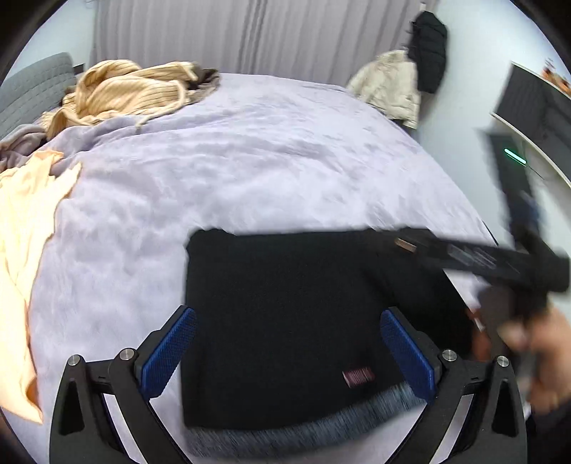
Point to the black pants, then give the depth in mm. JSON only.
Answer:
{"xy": [286, 321], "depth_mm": 149}

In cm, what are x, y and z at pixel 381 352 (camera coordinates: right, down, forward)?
(7.1, 8.2, 14.0)

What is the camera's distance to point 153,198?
0.27 m

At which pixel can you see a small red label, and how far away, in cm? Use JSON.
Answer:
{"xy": [358, 377], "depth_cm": 12.6}

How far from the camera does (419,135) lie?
1376 millimetres

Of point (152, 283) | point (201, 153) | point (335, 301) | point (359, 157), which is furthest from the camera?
point (359, 157)

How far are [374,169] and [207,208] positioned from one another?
34.6 cm

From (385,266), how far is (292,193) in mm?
181

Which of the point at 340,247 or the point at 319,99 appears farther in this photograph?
the point at 319,99

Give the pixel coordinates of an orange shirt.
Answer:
(21,228)

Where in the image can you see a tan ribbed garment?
(125, 93)

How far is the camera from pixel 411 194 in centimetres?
37.3

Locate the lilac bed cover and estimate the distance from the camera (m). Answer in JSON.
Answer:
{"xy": [250, 171], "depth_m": 0.333}

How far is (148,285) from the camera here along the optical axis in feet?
0.66

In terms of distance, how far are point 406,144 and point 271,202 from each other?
0.59 metres

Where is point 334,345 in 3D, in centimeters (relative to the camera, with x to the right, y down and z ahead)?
(3.3, 7.2, 14.0)

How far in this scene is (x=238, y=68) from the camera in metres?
1.21

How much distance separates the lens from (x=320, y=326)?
0.15m

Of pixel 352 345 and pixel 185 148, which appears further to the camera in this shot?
pixel 185 148

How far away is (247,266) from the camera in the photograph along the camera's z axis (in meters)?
0.18

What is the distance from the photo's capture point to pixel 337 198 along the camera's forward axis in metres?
0.34

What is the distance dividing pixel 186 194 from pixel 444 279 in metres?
0.34
